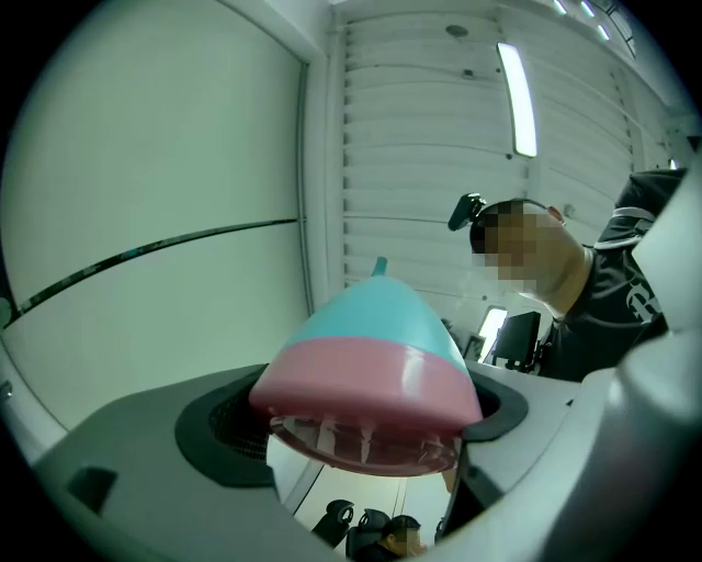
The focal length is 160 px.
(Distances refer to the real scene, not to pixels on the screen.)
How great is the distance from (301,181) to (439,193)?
52.73 inches

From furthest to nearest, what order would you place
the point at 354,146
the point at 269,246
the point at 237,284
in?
the point at 354,146 → the point at 269,246 → the point at 237,284

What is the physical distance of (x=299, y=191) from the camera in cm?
145.1

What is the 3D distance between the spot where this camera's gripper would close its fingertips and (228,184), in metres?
1.264

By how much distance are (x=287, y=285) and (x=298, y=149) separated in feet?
4.391

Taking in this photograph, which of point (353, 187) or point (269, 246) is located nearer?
point (269, 246)

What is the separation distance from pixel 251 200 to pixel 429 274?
176.4cm

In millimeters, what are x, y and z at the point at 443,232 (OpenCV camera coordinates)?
(862, -481, 1494)

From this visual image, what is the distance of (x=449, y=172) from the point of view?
1.272 meters

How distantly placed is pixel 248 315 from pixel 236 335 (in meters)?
0.174

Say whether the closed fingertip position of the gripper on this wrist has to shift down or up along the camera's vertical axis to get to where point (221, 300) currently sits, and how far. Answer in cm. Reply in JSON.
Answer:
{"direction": "down", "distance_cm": 7.4}

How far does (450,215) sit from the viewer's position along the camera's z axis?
1.415 metres

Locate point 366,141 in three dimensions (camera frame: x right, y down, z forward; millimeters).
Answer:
(106, -1441, 1405)

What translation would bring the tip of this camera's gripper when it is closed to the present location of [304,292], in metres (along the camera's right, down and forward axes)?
(-0.599, 0.082, 1.709)

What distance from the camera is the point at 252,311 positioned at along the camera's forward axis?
116.4cm

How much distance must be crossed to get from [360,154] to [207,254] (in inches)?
64.54

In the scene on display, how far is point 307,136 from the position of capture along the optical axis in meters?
1.276

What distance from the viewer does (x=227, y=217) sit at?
0.859 m

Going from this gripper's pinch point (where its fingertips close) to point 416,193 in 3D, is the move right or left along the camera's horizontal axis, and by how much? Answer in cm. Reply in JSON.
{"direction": "right", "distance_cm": 57.3}

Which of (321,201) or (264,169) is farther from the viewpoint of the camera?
(321,201)

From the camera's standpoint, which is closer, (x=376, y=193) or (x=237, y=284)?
(x=237, y=284)

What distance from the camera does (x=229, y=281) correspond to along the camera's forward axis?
0.950 metres

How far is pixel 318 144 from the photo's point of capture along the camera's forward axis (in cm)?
128.9

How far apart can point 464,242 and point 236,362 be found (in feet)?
7.449

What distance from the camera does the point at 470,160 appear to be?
3.794 feet

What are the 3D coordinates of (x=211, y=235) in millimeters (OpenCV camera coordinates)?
(-862, -269, 777)

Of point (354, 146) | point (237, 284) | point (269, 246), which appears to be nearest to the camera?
point (237, 284)
